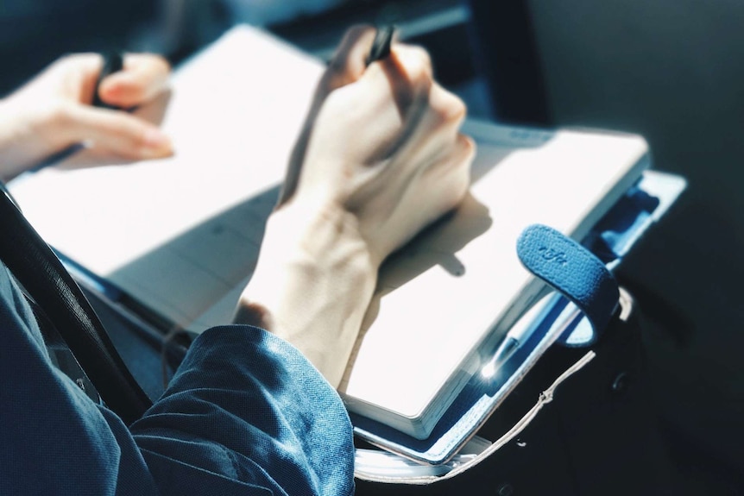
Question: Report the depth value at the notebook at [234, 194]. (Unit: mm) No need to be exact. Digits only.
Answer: 546

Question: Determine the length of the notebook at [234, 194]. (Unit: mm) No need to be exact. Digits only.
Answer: 270

